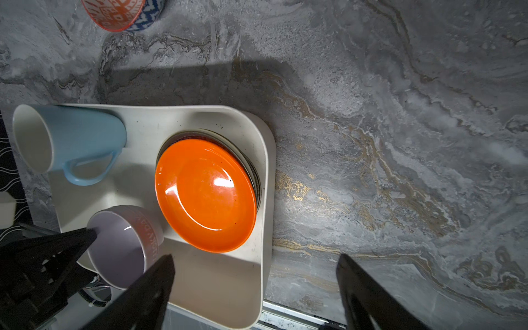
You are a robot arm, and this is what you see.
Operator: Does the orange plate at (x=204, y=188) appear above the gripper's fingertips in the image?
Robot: Yes.
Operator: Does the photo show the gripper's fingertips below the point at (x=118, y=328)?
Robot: No.
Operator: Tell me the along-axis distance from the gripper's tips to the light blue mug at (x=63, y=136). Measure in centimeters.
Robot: Roughly 16.1 centimeters ahead of the tips.
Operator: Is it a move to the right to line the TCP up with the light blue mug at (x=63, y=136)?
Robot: No.
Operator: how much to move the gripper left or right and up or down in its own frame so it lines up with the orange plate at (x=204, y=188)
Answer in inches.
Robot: The gripper should go 2.6 inches left and 2.3 inches down.
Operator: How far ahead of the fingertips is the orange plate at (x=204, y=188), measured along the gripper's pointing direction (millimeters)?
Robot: Roughly 147 millimeters.
